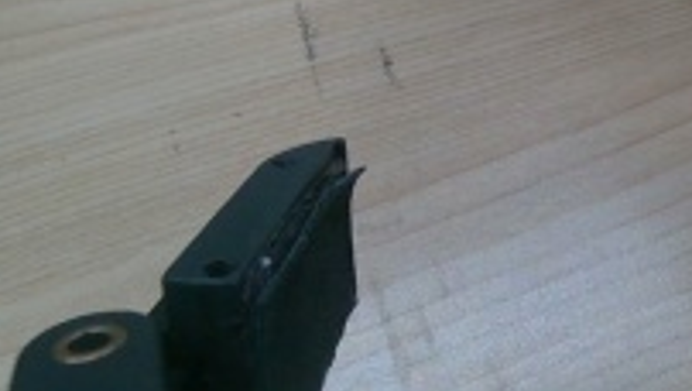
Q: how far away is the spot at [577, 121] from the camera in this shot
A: 0.198 m
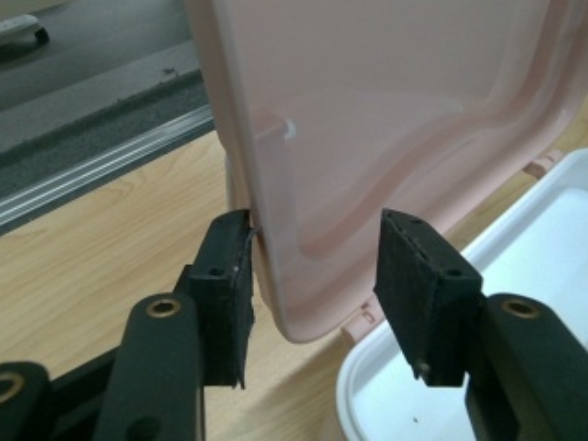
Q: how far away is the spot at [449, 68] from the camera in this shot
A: 0.182 m
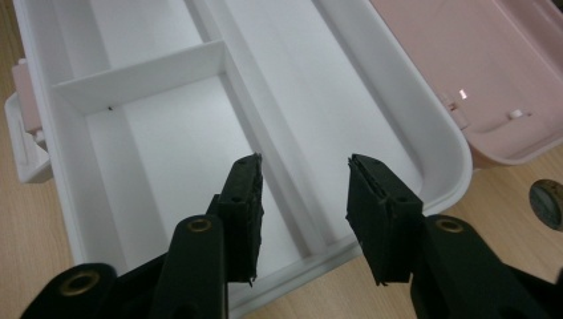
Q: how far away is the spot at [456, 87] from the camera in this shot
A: 0.187 m
